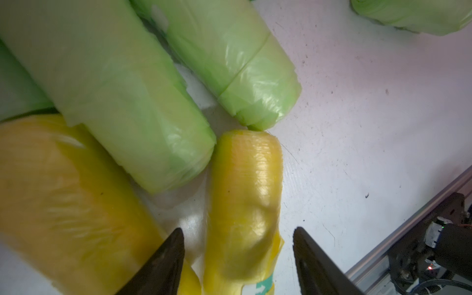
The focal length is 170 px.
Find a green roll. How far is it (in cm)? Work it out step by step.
Location: (220, 38)
Opposite edges: (193, 71), (257, 13)
Size in the image = √((257 − 193)² + (71 − 13)²) = 86 px
Real size ≈ 4.4 cm
Depth = focal length × real size / size in the image = 170 × 4.4 / 86 = 8.7 cm
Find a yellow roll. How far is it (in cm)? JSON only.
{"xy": [244, 242], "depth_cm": 9.6}
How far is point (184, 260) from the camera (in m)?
0.109
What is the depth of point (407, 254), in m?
0.233
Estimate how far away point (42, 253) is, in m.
0.067
